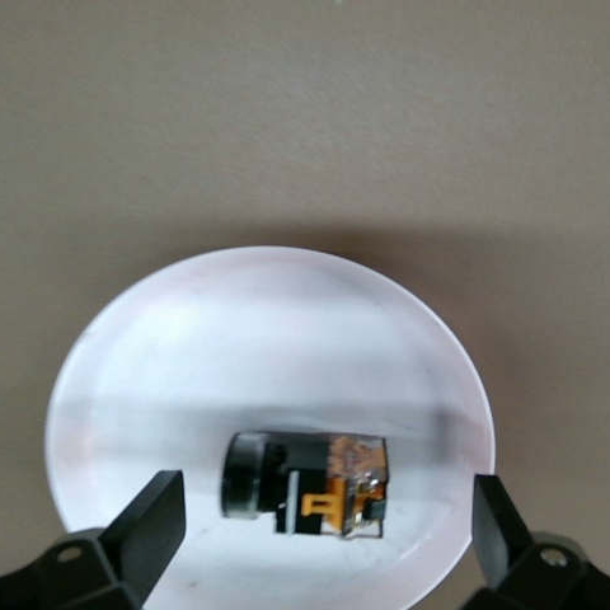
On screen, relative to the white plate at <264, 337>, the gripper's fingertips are lower.
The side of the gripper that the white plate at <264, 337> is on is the left.
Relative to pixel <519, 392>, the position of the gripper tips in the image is lower.
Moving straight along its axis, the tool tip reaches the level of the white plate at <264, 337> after 4.7 cm.
